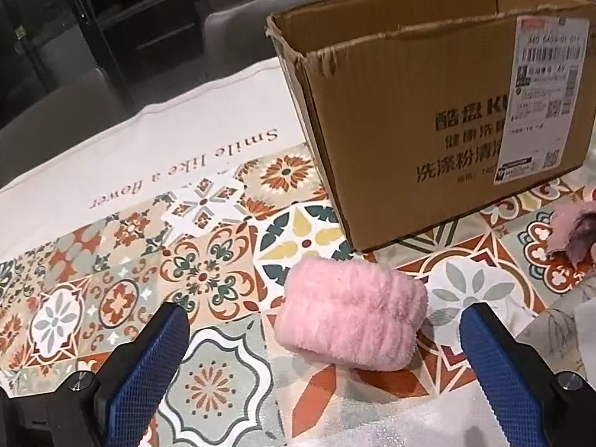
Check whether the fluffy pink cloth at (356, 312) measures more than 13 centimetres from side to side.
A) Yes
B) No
B)
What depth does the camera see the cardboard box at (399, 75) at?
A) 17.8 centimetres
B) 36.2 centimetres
A)
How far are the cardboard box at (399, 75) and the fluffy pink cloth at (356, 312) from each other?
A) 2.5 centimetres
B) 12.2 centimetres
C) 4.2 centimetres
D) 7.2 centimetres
B)
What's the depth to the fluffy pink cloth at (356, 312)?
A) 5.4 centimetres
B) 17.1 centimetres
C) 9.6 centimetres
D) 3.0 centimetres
B)
